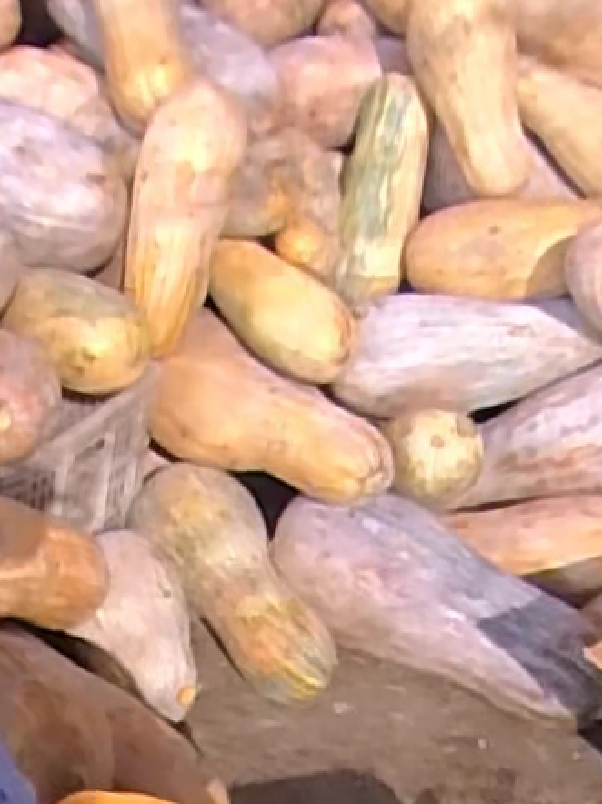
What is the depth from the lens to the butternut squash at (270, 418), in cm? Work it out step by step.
Edges: (163, 359), (363, 500)
Actual span across the view ~ 29.3 cm
Apparent span = sqrt((363 - 163)**2 + (500 - 359)**2) = 245 px
Focal length ~ 1110 px
Depth = focal length * actual span / apparent span = 1110 * 29.3 / 245 = 132.7 cm
